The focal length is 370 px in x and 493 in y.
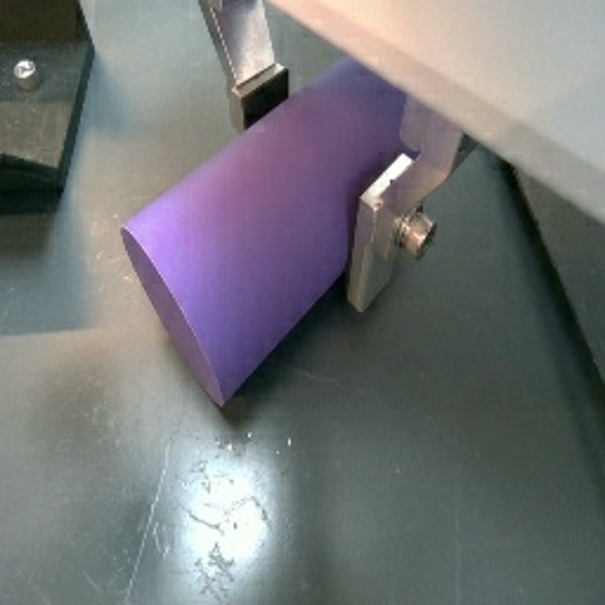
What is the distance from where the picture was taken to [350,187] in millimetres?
130

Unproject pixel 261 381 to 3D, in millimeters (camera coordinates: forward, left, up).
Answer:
(132, 12, -21)

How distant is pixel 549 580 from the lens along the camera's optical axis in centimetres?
11.2

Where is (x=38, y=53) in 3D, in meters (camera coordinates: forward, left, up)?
(0.186, 0.131, 0.096)

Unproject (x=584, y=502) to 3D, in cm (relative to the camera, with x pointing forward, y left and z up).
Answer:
(12.1, -9.6, -5.0)

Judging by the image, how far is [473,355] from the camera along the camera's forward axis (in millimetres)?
140

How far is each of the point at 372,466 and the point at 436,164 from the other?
2.93 inches

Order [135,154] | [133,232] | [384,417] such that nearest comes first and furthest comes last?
[133,232]
[384,417]
[135,154]

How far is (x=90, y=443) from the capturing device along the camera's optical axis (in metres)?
0.122

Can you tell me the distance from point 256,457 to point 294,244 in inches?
2.13

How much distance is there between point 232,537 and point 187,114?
0.149 m

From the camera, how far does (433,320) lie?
145 millimetres

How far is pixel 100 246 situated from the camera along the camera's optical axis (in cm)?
15.2

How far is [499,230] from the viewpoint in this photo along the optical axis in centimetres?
16.4

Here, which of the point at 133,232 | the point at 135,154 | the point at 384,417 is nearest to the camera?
the point at 133,232

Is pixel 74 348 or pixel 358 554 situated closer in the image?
pixel 358 554

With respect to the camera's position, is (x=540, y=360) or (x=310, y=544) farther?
(x=540, y=360)

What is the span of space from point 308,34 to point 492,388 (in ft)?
0.580

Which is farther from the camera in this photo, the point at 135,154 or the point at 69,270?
the point at 135,154

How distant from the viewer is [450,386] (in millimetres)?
135

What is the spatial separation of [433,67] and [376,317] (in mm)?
85

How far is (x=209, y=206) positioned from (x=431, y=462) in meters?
0.096

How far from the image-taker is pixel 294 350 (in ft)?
0.452
